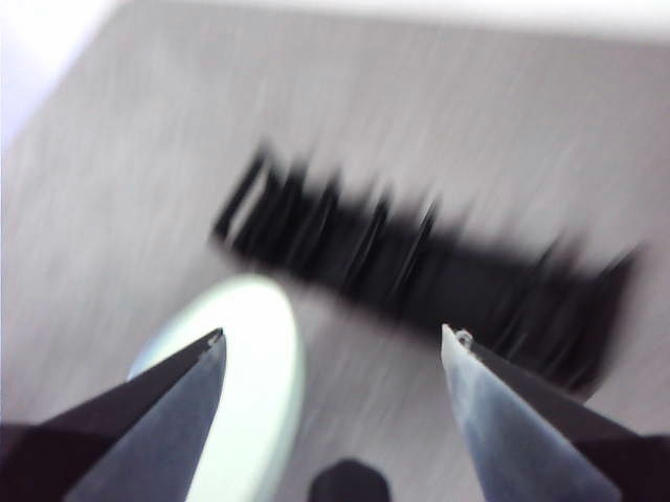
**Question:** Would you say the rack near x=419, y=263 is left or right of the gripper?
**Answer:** Right

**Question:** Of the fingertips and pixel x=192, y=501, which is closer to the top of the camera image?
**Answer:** The fingertips

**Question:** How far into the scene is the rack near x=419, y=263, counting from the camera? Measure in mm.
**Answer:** Approx. 511 mm

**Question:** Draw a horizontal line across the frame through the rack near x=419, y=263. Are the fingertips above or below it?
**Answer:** Below

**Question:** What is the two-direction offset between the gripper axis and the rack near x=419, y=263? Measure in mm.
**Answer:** Right 83 mm; down 126 mm

